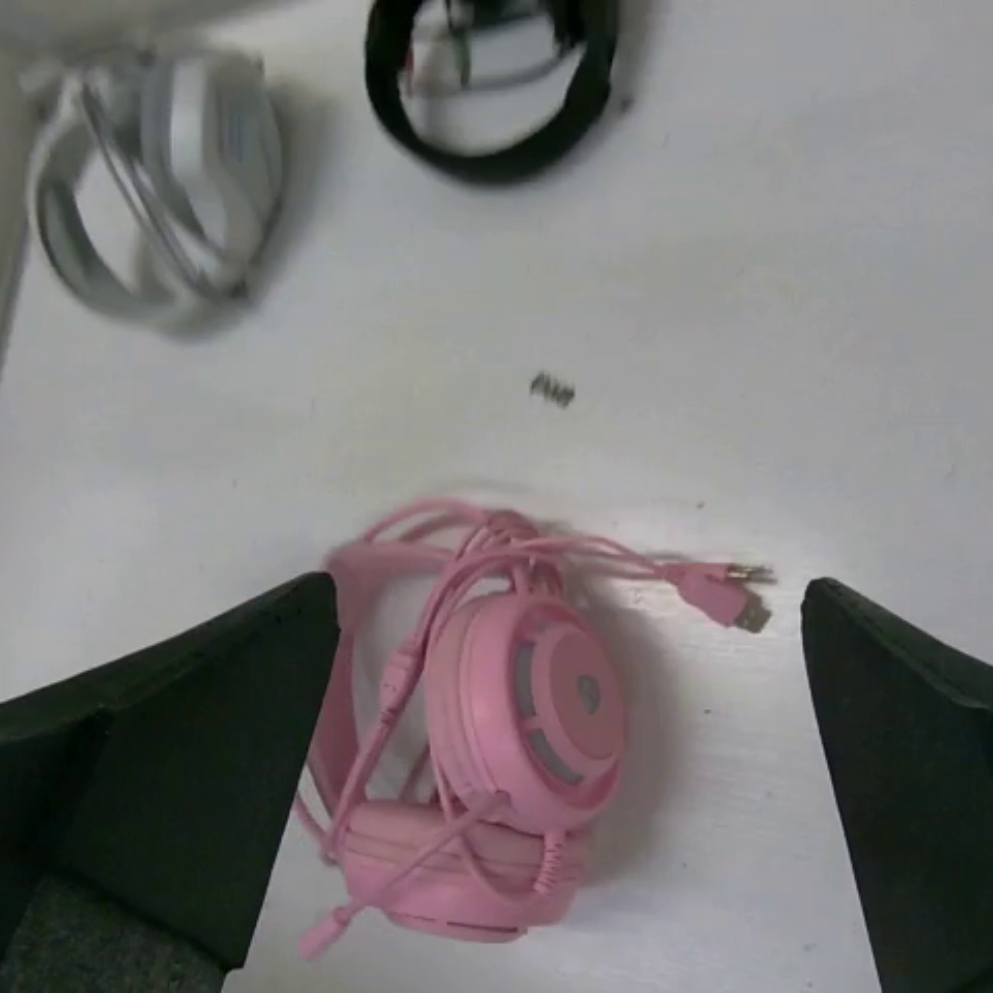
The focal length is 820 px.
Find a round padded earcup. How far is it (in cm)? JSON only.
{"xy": [439, 898], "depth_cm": 31.2}
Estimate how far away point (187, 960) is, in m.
0.096
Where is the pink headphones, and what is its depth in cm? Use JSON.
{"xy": [480, 863], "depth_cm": 31.2}
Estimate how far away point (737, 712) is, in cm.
36.7
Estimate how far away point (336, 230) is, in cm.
53.5
